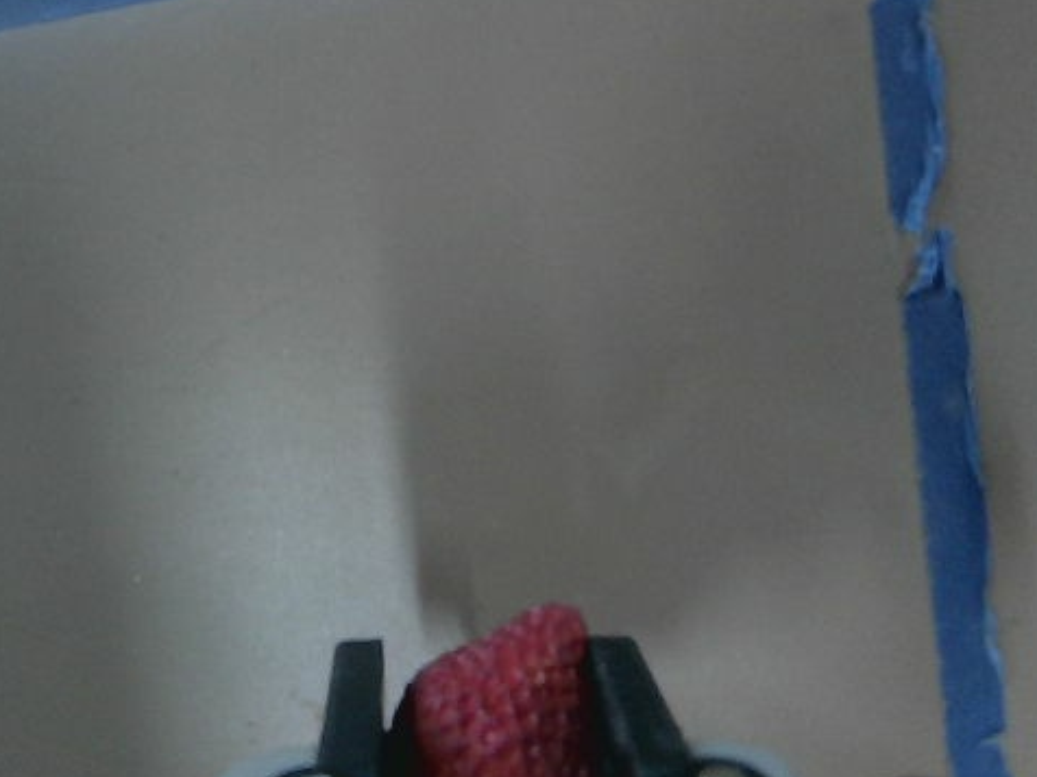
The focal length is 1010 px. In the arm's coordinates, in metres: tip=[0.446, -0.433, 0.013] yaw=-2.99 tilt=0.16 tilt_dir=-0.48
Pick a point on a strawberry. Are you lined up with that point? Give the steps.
Strawberry: pixel (504, 732)
Where the gripper would land: (484, 702)
Error right in the image: about 0.004 m
Error up in the image: about 0.006 m (measured in the arm's xy plane; from this camera angle, the point appears below the landing spot)
Image right, in the arm's axes = (cos(yaw), sin(yaw)) = (cos(-2.99), sin(-2.99)) = (-0.989, -0.151)
Image up, in the arm's axes = (-sin(yaw), cos(yaw)) = (0.151, -0.989)
Move = error right * image right + error up * image up = 0.004 * (-0.989, -0.151) + 0.006 * (0.151, -0.989) = (-0.003, -0.007) m
Target = tip + move = (0.446, -0.433) + (-0.003, -0.007) = (0.443, -0.440) m
Distance to move = sqrt((-0.003)^2 + (-0.007)^2) = 0.008 m
Lined up (within 0.02 m)? 0.008 < 0.02, so yes
